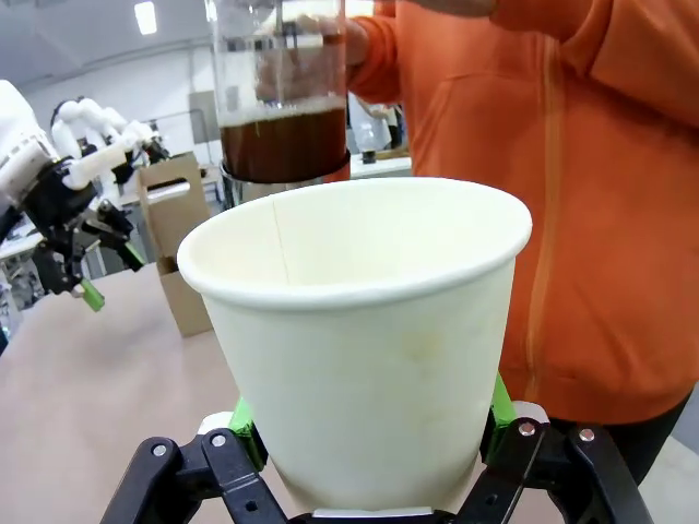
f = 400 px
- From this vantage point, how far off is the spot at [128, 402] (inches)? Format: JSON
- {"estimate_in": 14.7}
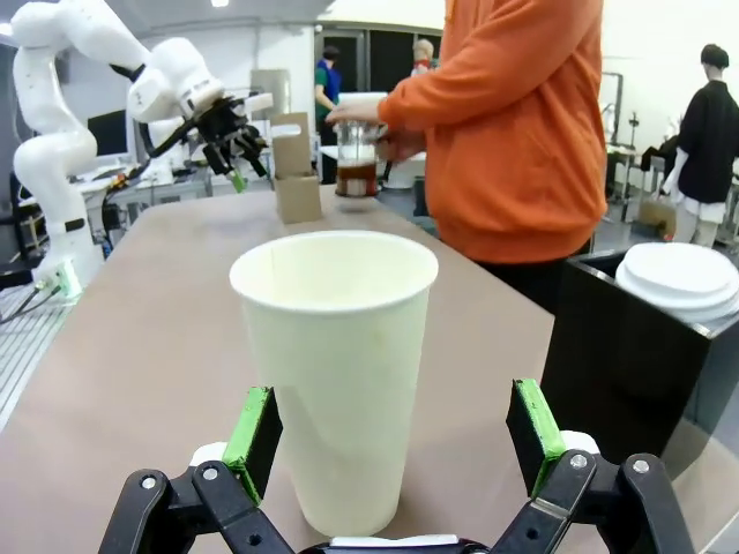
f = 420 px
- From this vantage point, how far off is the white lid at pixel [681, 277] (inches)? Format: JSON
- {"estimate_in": 7.9}
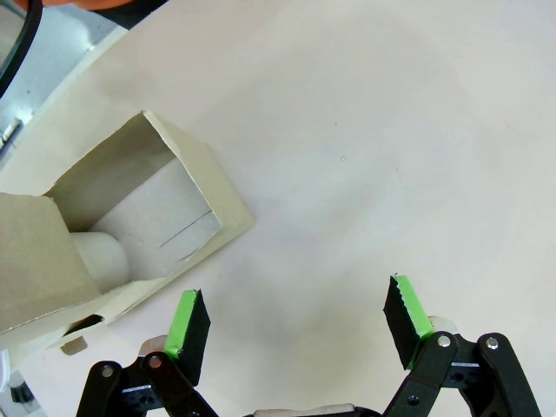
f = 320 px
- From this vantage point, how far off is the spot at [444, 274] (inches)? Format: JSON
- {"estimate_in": 8.6}
